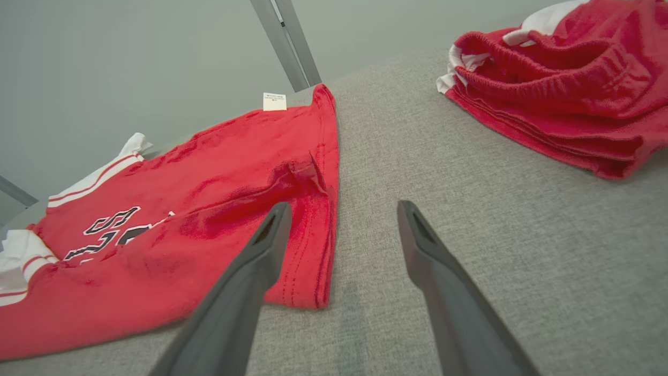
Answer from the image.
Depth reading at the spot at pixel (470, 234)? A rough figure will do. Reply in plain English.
Close to 14 cm.
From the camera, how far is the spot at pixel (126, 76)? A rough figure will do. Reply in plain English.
I'd say 61 cm.
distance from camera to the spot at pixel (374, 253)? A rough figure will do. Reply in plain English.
15 cm.
